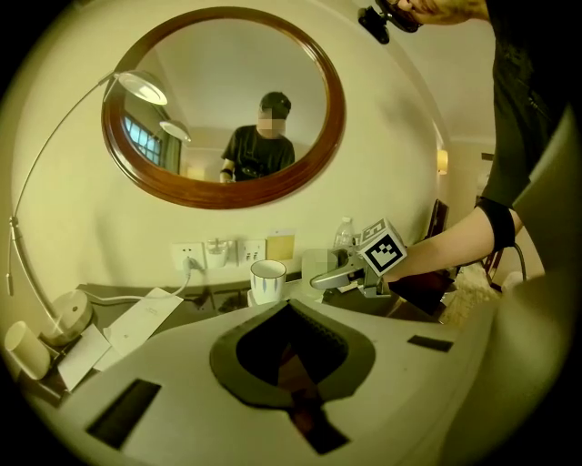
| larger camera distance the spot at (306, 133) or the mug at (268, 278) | spot at (306, 133) |
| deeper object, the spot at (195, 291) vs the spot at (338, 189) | spot at (338, 189) |
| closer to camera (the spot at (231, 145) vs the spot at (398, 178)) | spot at (231, 145) |
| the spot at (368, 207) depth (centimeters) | 62 |
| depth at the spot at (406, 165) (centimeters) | 71 |
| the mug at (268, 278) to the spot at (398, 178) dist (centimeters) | 97 |
